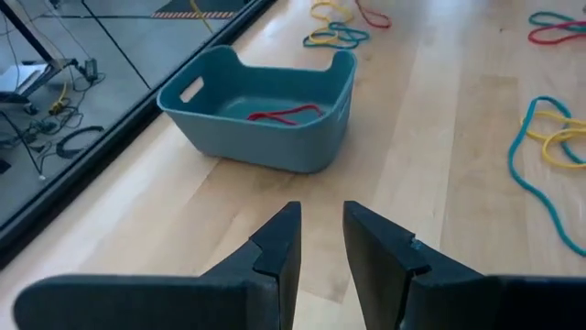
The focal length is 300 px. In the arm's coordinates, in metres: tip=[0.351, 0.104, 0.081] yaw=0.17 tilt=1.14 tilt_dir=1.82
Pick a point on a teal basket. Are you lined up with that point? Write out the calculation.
Teal basket: at (241, 90)
Where the gripper would land if it went straight down: (337, 306)
Gap right in the image ≈ -0.079 m
Gap up in the image ≈ 0.214 m
Image right, in the arm's axes = (cos(yaw), sin(yaw)) = (cos(0.17), sin(0.17)) = (0.986, 0.169)
Image up, in the arm's axes = (-sin(yaw), cos(yaw)) = (-0.169, 0.986)
Move = gap right × image right + gap up × image up = -0.079 × (0.986, 0.169) + 0.214 × (-0.169, 0.986) = (-0.114, 0.198) m
Goal = tip + move = (0.351, 0.104) + (-0.114, 0.198) = (0.237, 0.302) m
Length of the move = √((-0.114)² + 0.198²) = 0.228 m
Lined up (within 0.02 m)? 0.228 ≥ 0.02, so no
